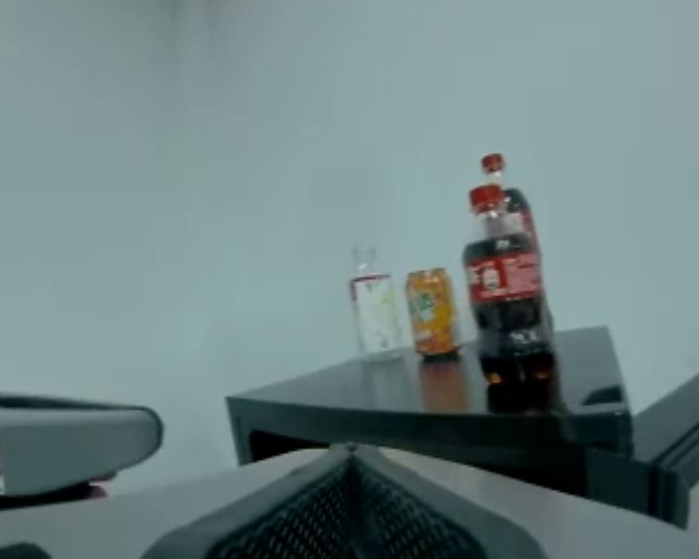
Estimate the distance that separates the point at column 234, row 271 and the point at column 156, row 246. Report lengths in millimeters. Roughly is fine. Just the number. Answer: 230
Which has the larger distance to the camera, the point at column 569, row 262 or the point at column 356, row 8? Answer: point at column 356, row 8
Check: the point at column 271, row 74 nearer than 400 millimetres to camera? Answer: No
